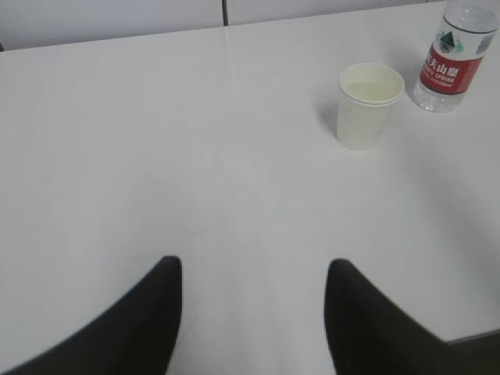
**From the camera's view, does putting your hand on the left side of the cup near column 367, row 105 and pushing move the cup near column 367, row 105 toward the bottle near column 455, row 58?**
yes

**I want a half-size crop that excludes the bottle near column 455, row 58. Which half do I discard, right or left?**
right

